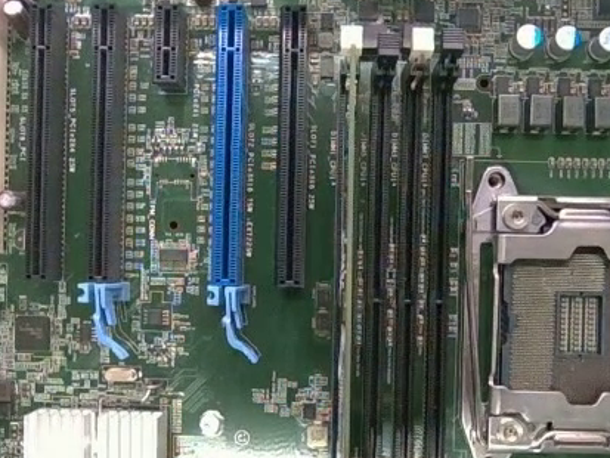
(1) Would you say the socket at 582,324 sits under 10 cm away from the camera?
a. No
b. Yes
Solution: a. No
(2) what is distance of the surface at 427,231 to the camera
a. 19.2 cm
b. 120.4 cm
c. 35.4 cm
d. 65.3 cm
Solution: a. 19.2 cm
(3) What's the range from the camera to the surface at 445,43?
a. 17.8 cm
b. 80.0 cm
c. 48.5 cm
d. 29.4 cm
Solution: a. 17.8 cm
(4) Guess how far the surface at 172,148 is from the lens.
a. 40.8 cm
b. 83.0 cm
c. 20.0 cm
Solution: c. 20.0 cm
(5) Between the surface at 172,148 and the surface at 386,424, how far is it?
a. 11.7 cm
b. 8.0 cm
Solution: a. 11.7 cm
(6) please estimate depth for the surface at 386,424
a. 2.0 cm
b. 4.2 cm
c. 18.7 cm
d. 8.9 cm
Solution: c. 18.7 cm
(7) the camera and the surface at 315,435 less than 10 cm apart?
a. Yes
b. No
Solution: b. No
